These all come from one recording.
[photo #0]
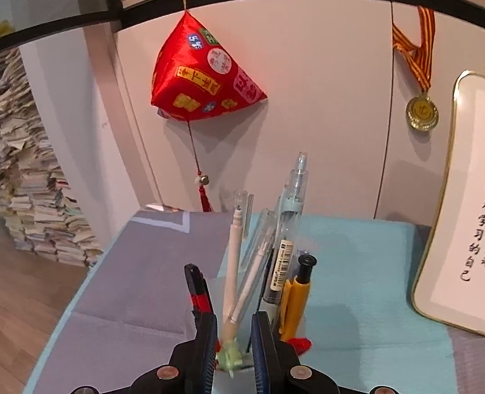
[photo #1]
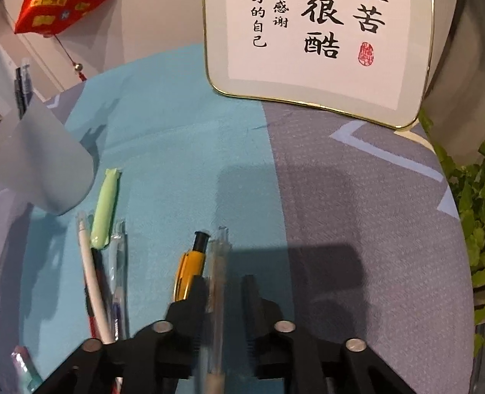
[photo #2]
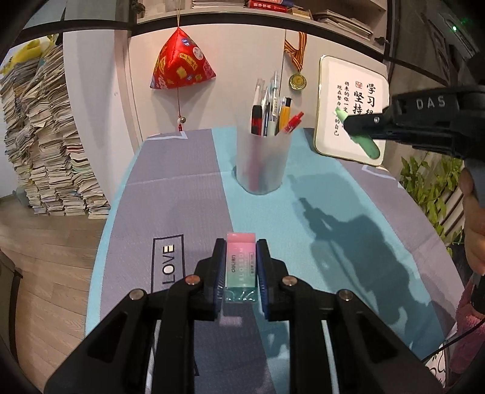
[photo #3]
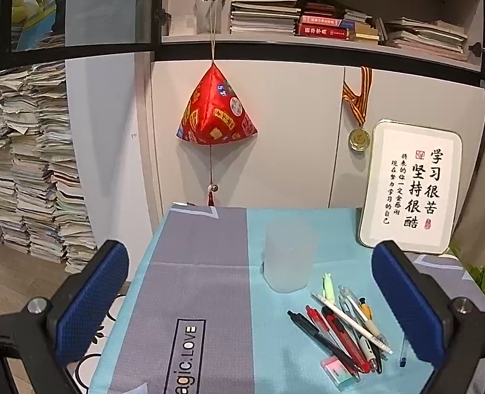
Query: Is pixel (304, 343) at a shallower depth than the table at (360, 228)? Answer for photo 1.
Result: Yes
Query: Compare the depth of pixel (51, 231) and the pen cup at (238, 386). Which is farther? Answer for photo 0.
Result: Probably pixel (51, 231).
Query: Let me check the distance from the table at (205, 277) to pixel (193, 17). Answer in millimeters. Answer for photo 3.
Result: Close to 684 mm.
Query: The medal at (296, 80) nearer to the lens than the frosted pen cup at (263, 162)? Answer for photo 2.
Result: No
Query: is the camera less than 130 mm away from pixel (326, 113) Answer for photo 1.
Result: No
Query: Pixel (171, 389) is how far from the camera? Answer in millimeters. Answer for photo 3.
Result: Roughly 274 mm.
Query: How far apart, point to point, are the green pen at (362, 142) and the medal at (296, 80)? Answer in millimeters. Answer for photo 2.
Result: About 552 mm, straight-line.
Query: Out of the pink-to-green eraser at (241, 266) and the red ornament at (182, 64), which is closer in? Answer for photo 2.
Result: The pink-to-green eraser is closer.
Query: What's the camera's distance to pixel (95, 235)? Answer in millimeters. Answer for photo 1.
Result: Roughly 146 mm from the viewpoint.
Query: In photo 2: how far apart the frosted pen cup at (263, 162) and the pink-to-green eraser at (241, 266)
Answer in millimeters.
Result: About 158 mm.
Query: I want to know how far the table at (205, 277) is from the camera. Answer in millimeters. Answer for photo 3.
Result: 451 mm or so.
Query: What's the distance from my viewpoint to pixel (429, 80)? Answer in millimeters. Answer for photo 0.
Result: About 368 mm from the camera.
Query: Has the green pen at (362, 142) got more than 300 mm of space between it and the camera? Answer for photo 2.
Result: No
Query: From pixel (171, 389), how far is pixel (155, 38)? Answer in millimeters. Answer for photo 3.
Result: Approximately 765 mm.
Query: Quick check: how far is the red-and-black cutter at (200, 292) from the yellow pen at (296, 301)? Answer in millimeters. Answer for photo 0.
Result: 58 mm
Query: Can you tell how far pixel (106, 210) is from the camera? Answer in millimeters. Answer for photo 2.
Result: Roughly 820 mm.
